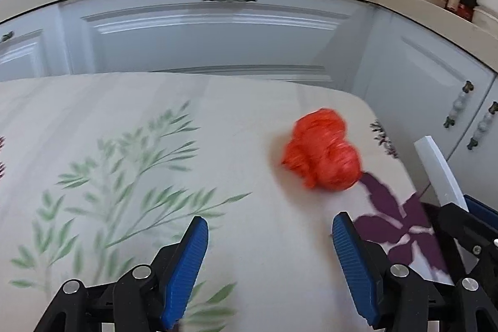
What would you say the width of the red crumpled bag seen at (320, 154) is?
5.7 centimetres.
Distance, the red crumpled bag seen at (320, 154) to the table seen at (131, 110)?
21.2 centimetres.
